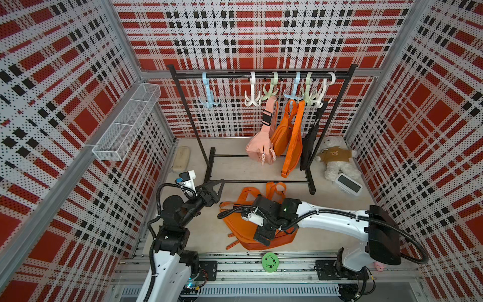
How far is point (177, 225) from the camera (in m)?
0.55
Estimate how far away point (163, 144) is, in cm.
117.8
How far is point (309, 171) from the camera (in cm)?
105.1
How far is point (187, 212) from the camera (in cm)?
60.0
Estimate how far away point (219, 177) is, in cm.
105.4
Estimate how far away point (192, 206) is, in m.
0.62
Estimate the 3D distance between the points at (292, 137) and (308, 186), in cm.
34.2
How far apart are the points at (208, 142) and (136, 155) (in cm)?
46.6
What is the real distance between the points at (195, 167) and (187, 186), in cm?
46.6
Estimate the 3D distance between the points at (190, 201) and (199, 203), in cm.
3.3
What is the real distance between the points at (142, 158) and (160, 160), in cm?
18.4
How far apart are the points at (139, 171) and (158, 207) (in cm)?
51.0
